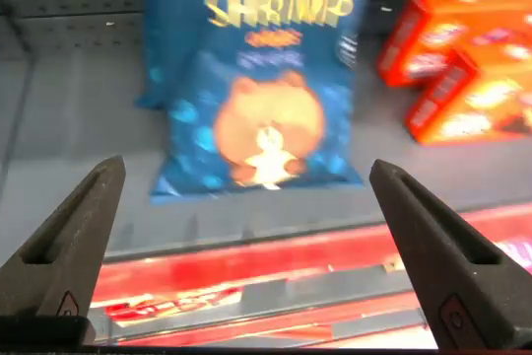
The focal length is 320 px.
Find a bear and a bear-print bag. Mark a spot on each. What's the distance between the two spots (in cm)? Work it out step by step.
Bear: at (269, 127), depth ≈ 25.1 cm
Bear-print bag: at (260, 105), depth ≈ 24.2 cm
Gap across the image ≈ 1.8 cm
Depth gap = 25.1 − 24.2 = 0.9 cm
Straight-line distance = √(gap across the image² + depth gap²) = √(1.8² + 0.9²) = 2.0 cm
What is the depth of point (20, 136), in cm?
34.9
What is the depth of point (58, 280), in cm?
7.2
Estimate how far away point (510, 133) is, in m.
0.358
